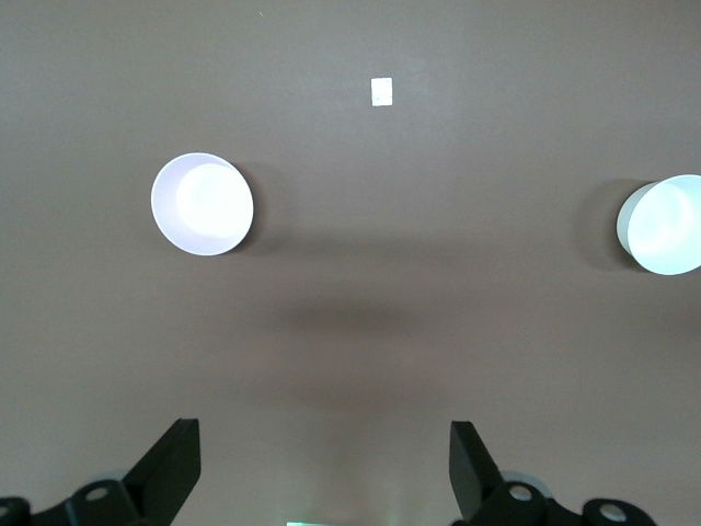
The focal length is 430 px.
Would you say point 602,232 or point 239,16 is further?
point 602,232

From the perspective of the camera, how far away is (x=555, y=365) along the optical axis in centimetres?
59.0

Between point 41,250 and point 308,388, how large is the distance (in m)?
0.399

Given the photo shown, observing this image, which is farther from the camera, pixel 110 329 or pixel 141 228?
pixel 110 329

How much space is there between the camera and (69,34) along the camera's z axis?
1.565 ft

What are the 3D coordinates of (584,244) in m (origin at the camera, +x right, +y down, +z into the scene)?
(0.295, -0.029, 0.541)

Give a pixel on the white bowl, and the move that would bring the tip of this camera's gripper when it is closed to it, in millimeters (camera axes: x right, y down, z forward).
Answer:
[667,225], offset (394, -114, 351)

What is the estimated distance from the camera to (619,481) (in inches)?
25.23

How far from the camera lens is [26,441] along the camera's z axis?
635 millimetres

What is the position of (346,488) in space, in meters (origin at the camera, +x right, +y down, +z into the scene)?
(-0.011, 0.341, 0.653)

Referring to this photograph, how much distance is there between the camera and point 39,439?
634 millimetres

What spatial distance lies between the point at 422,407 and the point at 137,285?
428 millimetres

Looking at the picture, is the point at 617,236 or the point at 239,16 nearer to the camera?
the point at 239,16

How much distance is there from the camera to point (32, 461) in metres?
0.644

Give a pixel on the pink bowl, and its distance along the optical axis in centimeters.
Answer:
[203,204], 53.0 centimeters

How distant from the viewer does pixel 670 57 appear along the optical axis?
0.478 meters

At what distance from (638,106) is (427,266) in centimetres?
30.8

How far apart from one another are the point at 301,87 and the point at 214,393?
43.2 cm

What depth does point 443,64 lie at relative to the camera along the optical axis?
19.00 inches
